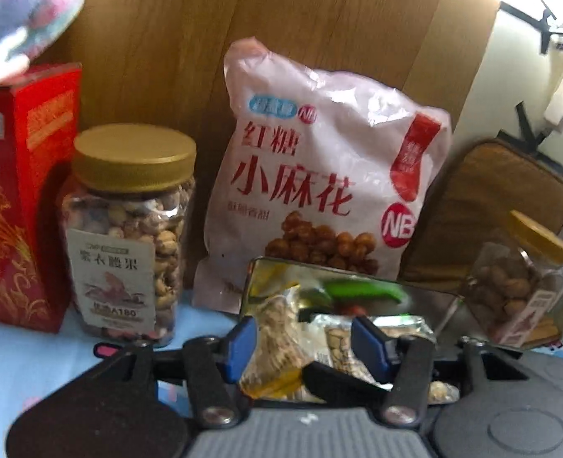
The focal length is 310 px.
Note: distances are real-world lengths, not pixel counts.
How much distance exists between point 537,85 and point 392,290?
0.357 metres

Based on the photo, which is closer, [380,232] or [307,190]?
[307,190]

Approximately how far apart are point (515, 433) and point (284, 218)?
21.6cm

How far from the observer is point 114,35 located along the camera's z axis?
0.674 ft

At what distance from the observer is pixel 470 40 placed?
0.803ft

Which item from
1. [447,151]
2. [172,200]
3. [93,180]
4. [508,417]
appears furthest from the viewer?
[447,151]

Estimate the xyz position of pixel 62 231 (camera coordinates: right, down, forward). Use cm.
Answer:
(-14.9, -0.1, 17.0)

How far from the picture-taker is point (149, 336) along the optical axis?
220 mm

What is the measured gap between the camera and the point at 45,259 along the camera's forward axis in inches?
7.07

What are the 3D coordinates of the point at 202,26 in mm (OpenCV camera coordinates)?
(-71, -174, 218)

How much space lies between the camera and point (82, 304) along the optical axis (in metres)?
0.195

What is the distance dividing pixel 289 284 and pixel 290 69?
174 mm

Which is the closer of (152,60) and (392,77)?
(152,60)

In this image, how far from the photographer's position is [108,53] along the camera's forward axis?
8.40 inches

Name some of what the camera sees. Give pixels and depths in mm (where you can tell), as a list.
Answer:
- pale blue cloth (19, 364)
- pink snack bag (326, 161): 234 mm
- red box (15, 198)
- nut jar (129, 236): 177 mm

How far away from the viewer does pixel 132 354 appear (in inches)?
3.31

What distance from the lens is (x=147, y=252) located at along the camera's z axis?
0.182m

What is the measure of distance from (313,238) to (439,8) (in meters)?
0.268
